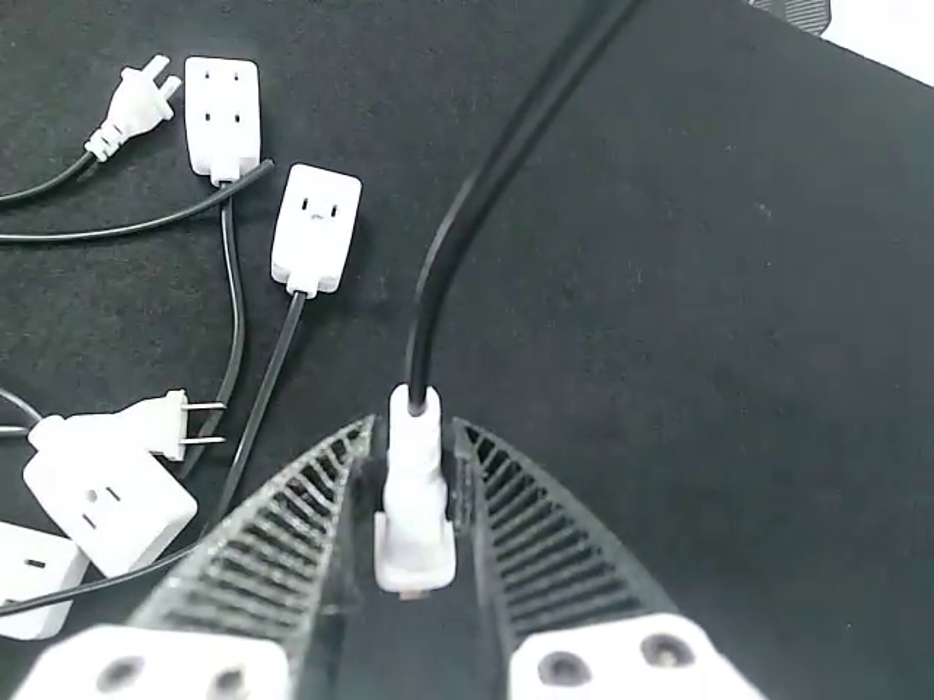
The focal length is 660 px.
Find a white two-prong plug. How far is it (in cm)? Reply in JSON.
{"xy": [413, 538], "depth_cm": 12.7}
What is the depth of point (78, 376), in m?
0.244
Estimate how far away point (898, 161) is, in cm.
38.2
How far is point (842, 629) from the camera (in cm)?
26.7
